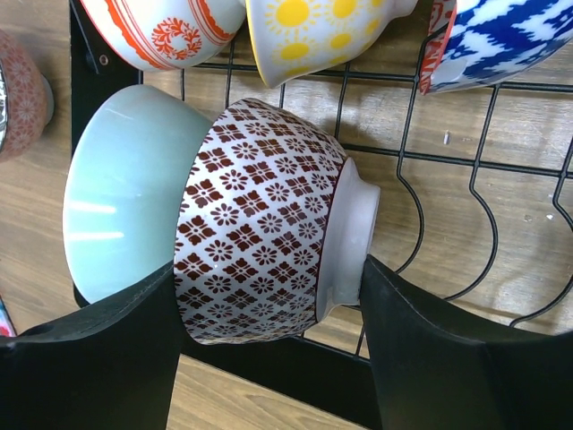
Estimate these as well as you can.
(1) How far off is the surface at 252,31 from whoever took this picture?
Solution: That's 11.4 centimeters.
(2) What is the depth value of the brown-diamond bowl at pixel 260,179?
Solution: The brown-diamond bowl at pixel 260,179 sits about 11.6 centimeters away.
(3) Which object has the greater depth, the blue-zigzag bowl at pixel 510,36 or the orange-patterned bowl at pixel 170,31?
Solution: Probably the orange-patterned bowl.
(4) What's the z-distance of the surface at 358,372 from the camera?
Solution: 19.9 centimeters.
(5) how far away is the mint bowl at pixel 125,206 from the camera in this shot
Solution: I'd estimate 13.9 centimeters.
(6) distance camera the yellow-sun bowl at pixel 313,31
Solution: Maybe 12.0 centimeters.
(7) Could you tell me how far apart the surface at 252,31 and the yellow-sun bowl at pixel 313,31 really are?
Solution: 2.2 centimeters
